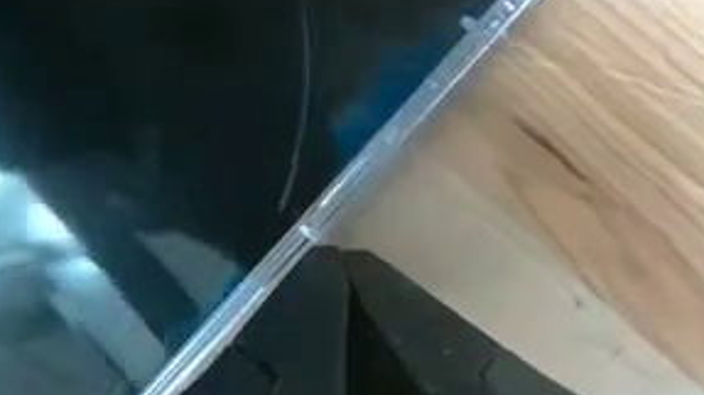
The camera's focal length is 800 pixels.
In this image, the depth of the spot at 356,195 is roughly 113 millimeters.
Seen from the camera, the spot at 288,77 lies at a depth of 112 millimeters.
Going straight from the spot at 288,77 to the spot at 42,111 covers 38 millimeters.
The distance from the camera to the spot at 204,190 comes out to 116 millimeters.
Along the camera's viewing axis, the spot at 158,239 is 119 millimeters out.
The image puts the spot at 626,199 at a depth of 106 millimeters.
